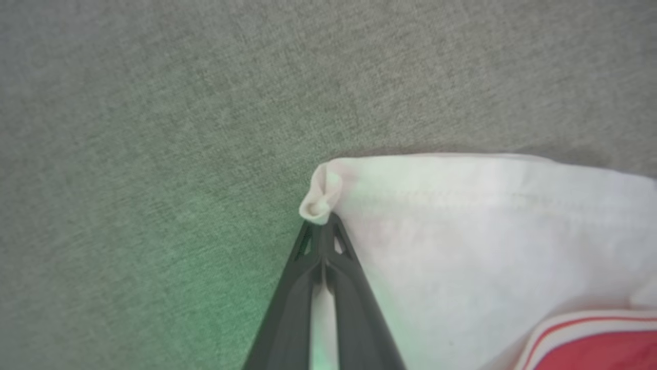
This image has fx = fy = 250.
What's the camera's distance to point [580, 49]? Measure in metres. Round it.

Roughly 0.09 m.

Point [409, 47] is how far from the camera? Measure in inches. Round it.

It's 3 in away.

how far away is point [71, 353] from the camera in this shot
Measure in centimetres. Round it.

Close to 9 cm.

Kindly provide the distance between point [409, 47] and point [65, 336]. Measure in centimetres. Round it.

Just about 17 cm.

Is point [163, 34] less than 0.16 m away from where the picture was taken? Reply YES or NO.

YES

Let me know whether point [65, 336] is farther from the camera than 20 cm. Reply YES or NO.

NO

